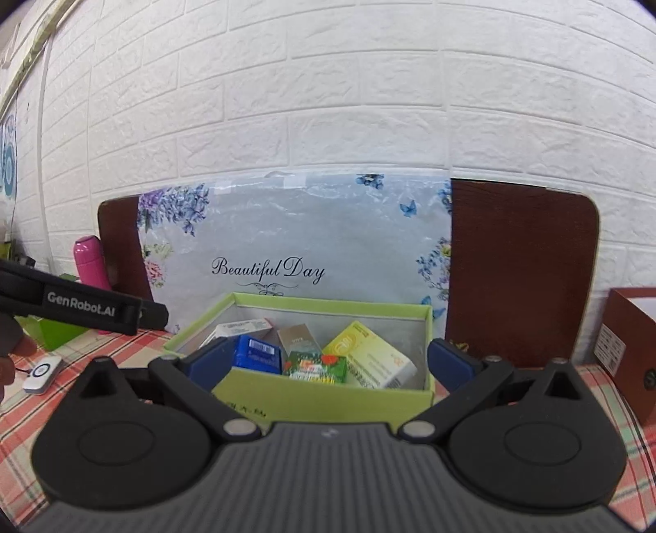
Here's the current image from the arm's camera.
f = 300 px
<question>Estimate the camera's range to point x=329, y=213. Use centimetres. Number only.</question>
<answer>36</answer>
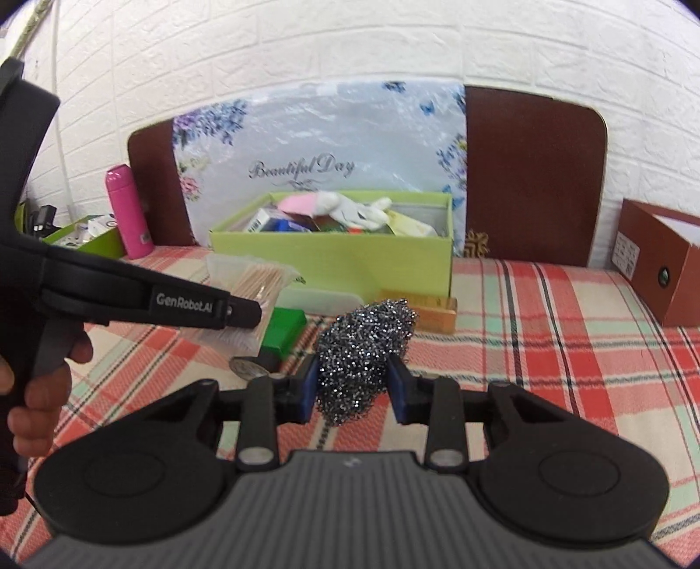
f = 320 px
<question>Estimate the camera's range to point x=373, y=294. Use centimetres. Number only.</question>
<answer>34</answer>
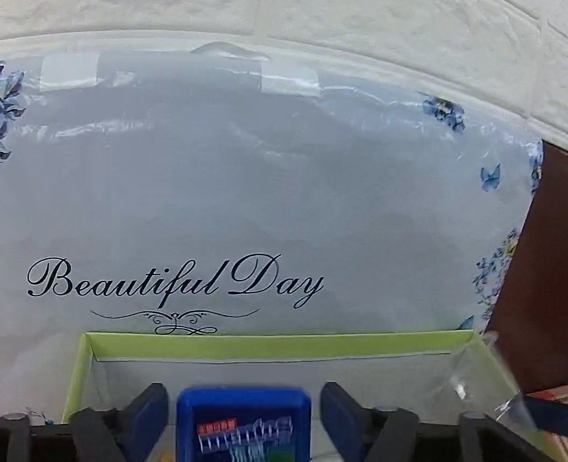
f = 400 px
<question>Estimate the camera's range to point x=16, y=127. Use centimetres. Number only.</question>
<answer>16</answer>
